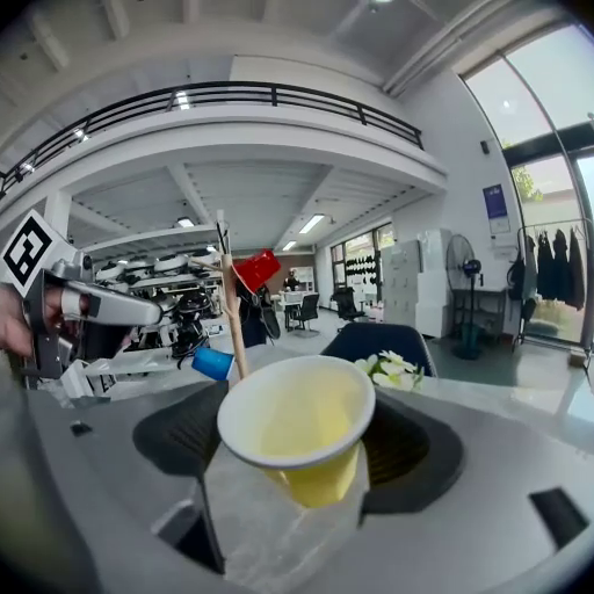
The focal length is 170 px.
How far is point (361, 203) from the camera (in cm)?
346.7
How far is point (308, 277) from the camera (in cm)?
546.7
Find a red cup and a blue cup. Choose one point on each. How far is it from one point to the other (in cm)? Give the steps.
Red cup: at (254, 270), depth ~ 31.5 cm
Blue cup: at (214, 363), depth ~ 31.5 cm
Gap in the image plane ~ 20.1 cm
Depth gap = 31.5 - 31.5 = 0.0 cm
Distance = sqrt(gap in the image plane**2 + depth gap**2) = sqrt(20.1**2 + 0.0**2) = 20.1 cm
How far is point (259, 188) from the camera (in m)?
2.590
